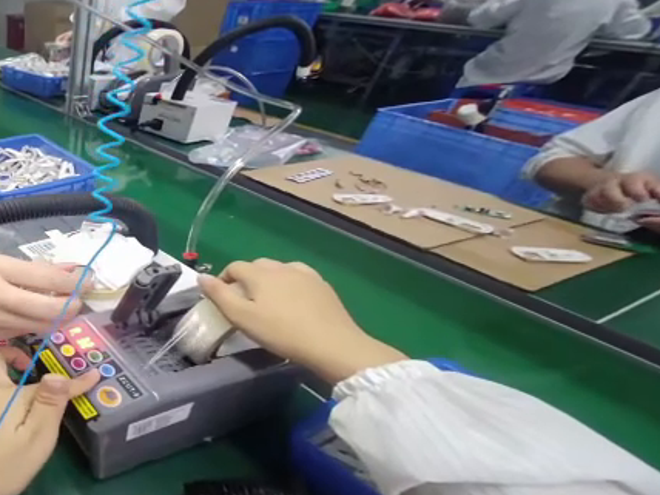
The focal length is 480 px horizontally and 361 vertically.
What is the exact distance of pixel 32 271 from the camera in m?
0.253

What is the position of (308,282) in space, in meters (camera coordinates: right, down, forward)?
(-0.011, 0.032, 0.387)

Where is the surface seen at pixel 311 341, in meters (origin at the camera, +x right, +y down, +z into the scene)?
(-0.007, 0.076, 0.338)

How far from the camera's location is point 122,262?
1.416 feet

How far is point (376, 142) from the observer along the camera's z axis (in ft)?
7.653

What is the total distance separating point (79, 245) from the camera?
17.59 inches

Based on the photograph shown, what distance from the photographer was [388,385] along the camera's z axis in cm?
30.5

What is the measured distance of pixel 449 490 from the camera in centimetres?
27.2

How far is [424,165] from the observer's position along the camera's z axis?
88.77 inches

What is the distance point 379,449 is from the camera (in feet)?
0.897

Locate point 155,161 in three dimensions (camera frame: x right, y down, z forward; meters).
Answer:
(-0.370, -0.294, 1.220)

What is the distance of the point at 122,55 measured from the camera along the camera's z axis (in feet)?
5.018
